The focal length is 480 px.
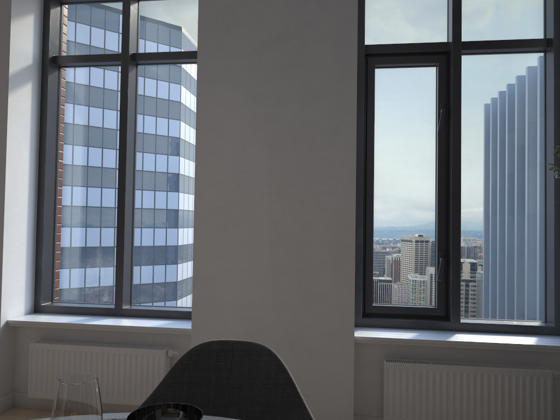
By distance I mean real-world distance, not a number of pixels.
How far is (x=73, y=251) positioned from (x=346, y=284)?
2.09 metres

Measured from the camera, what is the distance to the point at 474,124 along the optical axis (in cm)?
327

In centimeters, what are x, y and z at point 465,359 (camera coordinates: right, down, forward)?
(112, 90, 293)

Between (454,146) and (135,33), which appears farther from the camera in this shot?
(135,33)

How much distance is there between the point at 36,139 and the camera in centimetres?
353

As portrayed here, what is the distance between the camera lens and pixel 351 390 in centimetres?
286

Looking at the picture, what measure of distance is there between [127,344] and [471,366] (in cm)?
217

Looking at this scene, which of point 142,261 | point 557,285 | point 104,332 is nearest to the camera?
point 557,285

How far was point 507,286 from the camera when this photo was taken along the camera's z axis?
320 cm

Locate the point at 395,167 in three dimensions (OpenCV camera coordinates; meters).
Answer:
(0.79, -0.29, 3.33)

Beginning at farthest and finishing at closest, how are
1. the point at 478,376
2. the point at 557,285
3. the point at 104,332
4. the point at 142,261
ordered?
the point at 142,261 > the point at 104,332 > the point at 557,285 > the point at 478,376

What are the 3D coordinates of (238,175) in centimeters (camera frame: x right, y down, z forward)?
(-26, -21, 300)

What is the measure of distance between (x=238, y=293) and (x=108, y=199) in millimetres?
1337

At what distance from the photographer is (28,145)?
3450 mm

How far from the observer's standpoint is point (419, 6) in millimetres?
3345

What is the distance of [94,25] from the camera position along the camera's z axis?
12.1 feet

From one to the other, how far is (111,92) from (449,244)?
8.73 feet

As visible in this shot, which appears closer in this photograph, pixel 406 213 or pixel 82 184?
pixel 406 213

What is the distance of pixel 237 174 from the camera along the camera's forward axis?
9.85 ft

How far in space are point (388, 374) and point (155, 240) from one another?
185 centimetres

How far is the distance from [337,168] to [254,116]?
23.9 inches

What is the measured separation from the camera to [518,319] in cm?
319

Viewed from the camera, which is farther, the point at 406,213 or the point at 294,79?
the point at 406,213
